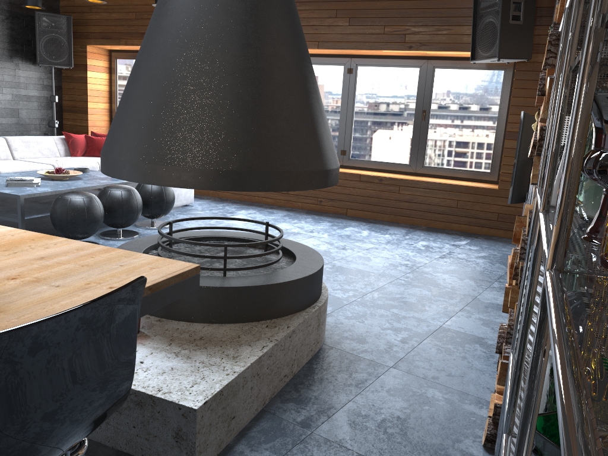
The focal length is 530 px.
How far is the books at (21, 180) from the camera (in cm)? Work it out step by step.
Endpoints: (6, 179), (38, 179)
True size ~ 27.1 cm
Size in the image = 38 - 6 = 32 px
Depth = focal length * true size / size in the image = 530 * 27.1 / 32 = 448.8 cm
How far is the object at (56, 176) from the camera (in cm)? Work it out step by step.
Endpoints: (37, 173), (82, 173)
True size ~ 43.1 cm
Size in the image = 82 - 37 = 45 px
Depth = focal length * true size / size in the image = 530 * 43.1 / 45 = 507.6 cm
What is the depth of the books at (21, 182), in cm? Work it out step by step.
Endpoints: (5, 181), (40, 181)
True size ~ 30.0 cm
Size in the image = 40 - 5 = 35 px
Depth = focal length * true size / size in the image = 530 * 30.0 / 35 = 454.3 cm
